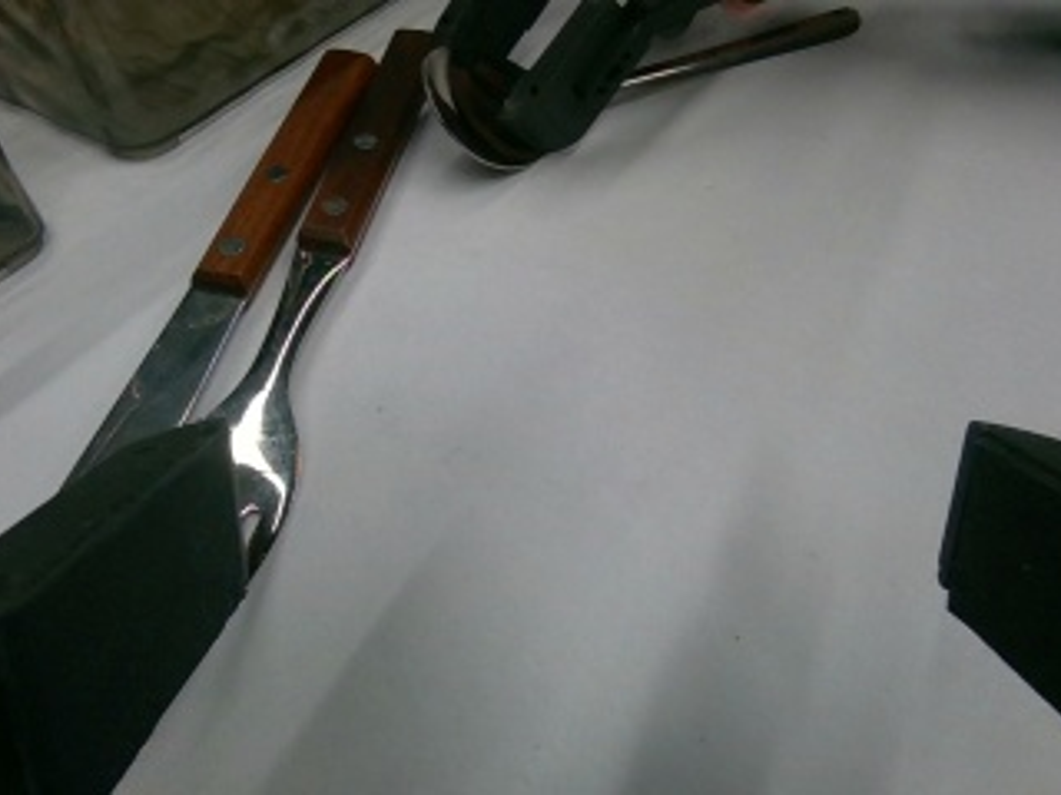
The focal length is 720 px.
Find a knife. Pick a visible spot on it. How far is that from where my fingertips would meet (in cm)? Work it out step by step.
Where the fingertips would meet: pixel (588, 444), depth: about 11.4 cm
Knife: pixel (154, 405), depth: about 14.1 cm
Forward = object depth - fingertip depth = 14.1 - 11.4 = 2.7 cm
Right of the fingertips: about -8.3 cm
Down from the fingertips: about -0.6 cm
Distance = sqrt(forward^2 + right^2 + down^2) = sqrt(2.7^2 + (-8.3)^2 + (-0.6)^2) = 8.7 cm
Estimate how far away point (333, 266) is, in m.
0.17
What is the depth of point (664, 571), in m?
0.14
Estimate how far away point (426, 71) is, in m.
0.19
